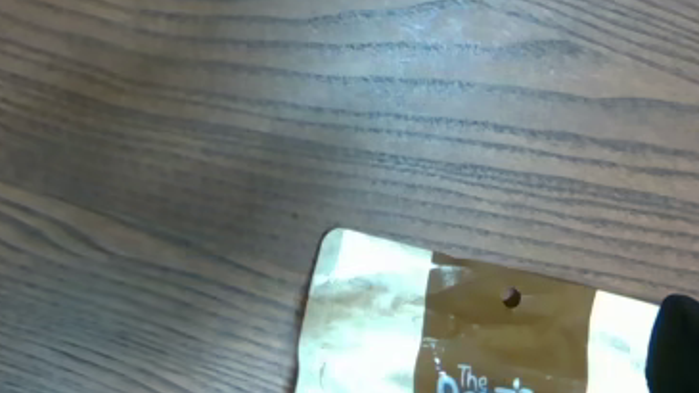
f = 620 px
Please say if the packet at (416, 340) is on the left or right of the tool.
Answer: right
